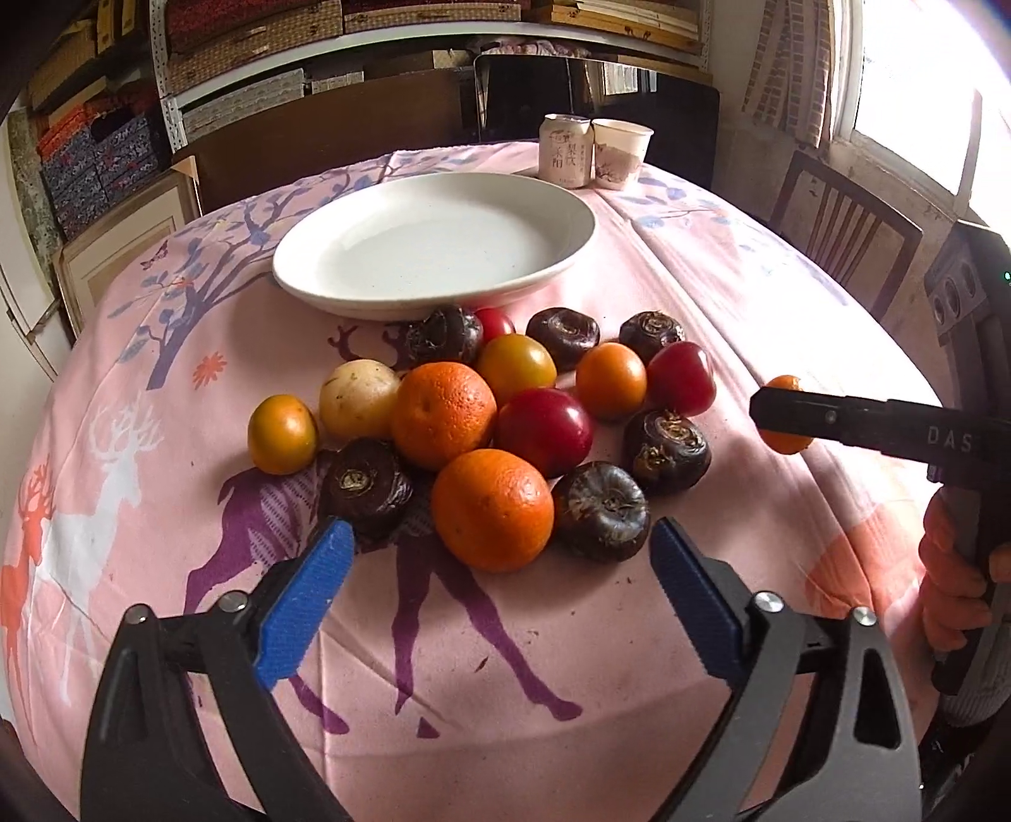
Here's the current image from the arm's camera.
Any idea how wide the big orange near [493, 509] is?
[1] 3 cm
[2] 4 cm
2
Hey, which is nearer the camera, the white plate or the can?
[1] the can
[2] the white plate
2
